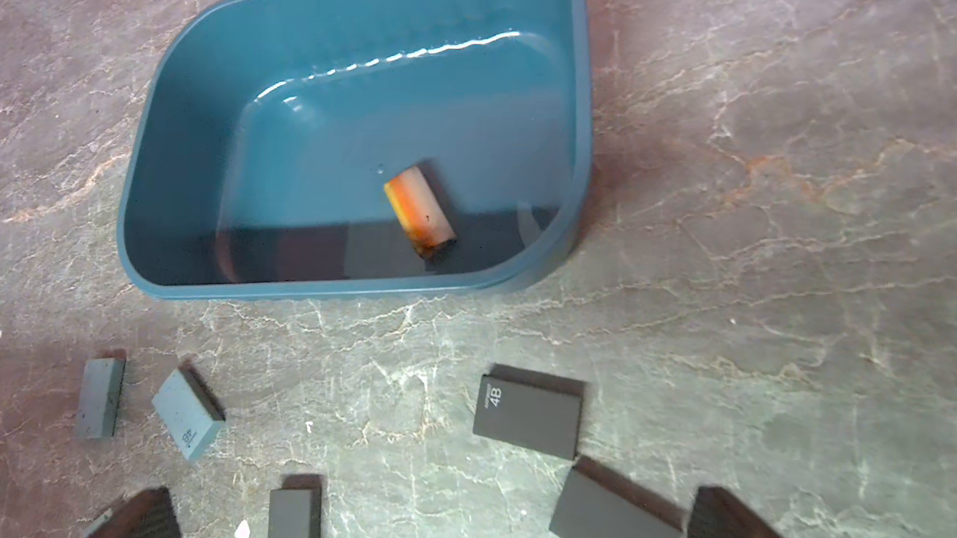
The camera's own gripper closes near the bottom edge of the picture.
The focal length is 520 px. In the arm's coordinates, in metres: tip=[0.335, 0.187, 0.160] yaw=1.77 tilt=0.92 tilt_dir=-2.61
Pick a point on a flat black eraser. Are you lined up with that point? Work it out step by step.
Flat black eraser: pixel (530, 415)
Spot straight below the gripper: (566, 486)
Offset right in the picture: about -0.012 m
Offset up in the picture: about 0.026 m
Picture right, in the arm's axes = (cos(yaw), sin(yaw)) = (cos(1.77), sin(1.77)) = (-0.198, 0.980)
Picture up, in the arm's axes = (-sin(yaw), cos(yaw)) = (-0.980, -0.198)
Move = offset right * picture right + offset up * picture up = -0.012 * (-0.198, 0.980) + 0.026 * (-0.980, -0.198) = (-0.023, -0.017) m
Goal = tip + move = (0.335, 0.187) + (-0.023, -0.017) = (0.312, 0.170) m
Length of the move = sqrt((-0.023)^2 + (-0.017)^2) = 0.029 m
Lined up (within 0.02 m)? 0.029 >= 0.02, so no
